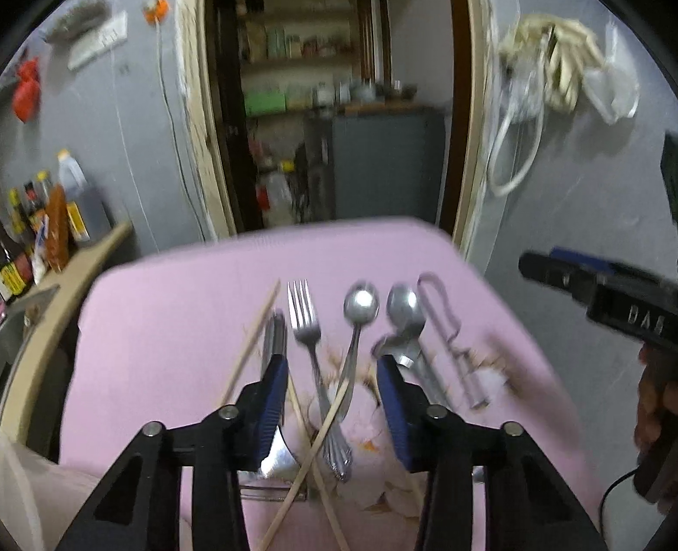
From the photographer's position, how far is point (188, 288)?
26.9 centimetres

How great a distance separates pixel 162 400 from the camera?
0.175m

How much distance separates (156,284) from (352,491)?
0.959 feet

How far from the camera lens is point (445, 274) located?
0.294m

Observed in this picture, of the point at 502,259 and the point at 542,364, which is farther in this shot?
the point at 502,259

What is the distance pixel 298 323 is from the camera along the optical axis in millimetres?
248

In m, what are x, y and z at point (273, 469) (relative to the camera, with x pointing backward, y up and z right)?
(-0.140, -0.130, -0.044)

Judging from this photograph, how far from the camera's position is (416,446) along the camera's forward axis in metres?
0.065

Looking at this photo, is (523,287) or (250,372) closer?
(250,372)

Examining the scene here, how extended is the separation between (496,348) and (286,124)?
183.8 centimetres

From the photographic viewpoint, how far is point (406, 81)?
1.124m

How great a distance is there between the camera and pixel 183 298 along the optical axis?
25.9 centimetres

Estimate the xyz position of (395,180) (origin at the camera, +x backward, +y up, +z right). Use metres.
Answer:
(-1.022, 0.390, 0.232)

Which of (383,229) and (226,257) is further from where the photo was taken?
(383,229)

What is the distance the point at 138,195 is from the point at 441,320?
2.190 ft

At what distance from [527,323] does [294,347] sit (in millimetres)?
785

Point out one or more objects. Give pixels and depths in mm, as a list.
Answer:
- knife (274, 335): 236 mm
- peeler (449, 331): 232 mm
- pink cloth (172, 322): 236 mm
- fork (305, 322): 249 mm

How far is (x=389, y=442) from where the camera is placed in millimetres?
157
